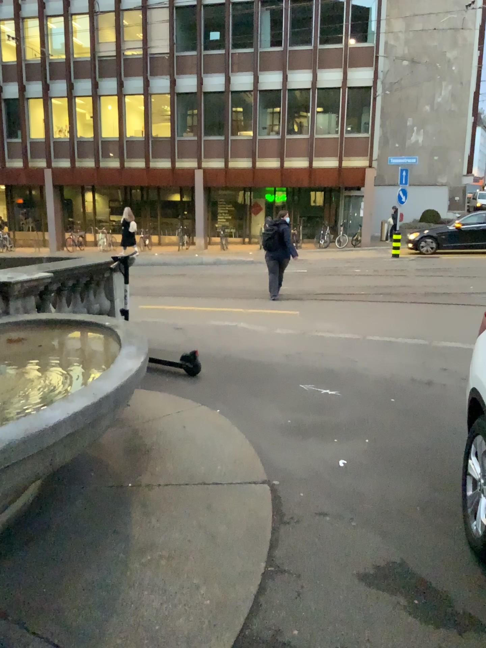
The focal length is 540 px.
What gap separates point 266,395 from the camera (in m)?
4.56

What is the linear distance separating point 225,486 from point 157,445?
27.4 inches

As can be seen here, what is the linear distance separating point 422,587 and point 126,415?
247 centimetres

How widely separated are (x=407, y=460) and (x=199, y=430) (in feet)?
4.67

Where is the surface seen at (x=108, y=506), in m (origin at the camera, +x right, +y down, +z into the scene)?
(-0.70, 1.00, 2.85)

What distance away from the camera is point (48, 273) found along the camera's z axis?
178 inches

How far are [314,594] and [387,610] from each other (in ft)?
0.97

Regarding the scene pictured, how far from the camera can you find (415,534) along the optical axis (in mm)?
2674

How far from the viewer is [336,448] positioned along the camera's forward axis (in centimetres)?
360

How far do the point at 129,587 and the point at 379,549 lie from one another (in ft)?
3.82

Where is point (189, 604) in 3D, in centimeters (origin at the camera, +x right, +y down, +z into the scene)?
(-21, 116, 217)

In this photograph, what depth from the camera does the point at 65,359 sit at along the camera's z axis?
4109mm

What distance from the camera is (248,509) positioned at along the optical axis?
2869 mm

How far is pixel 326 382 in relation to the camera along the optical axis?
16.0 ft

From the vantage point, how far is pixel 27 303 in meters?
3.99

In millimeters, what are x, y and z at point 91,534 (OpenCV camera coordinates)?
(-729, 1050, 2609)

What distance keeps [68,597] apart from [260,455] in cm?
156

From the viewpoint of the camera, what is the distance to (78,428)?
2201 millimetres
